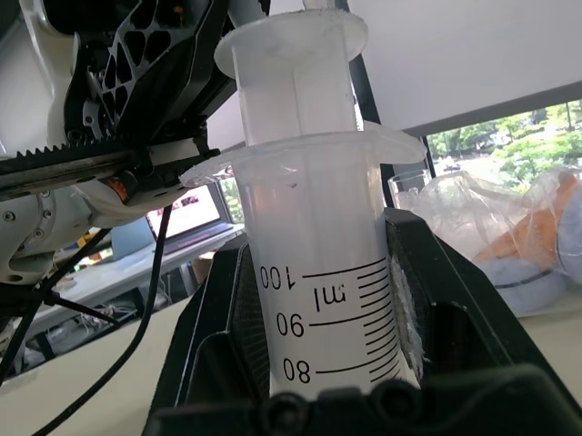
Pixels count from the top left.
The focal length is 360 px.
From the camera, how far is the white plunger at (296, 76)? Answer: ~8.0 cm
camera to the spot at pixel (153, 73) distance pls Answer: ~8.8 cm
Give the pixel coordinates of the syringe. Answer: (322, 273)
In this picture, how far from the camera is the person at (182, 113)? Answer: I can't spot any person.
